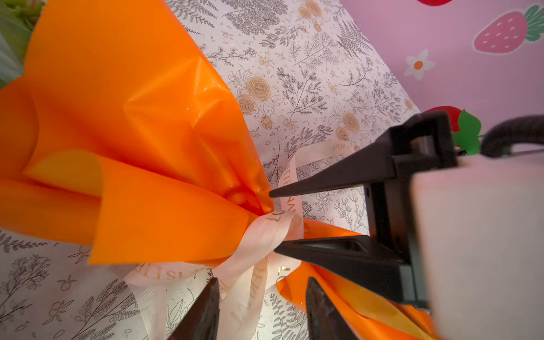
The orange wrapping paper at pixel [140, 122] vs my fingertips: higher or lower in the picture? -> higher
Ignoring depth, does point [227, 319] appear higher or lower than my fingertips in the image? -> lower
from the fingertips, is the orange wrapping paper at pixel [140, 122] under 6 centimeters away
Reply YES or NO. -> NO
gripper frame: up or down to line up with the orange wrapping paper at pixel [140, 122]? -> up
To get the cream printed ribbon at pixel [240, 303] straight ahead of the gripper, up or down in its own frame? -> down
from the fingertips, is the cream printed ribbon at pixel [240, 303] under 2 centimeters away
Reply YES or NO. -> NO
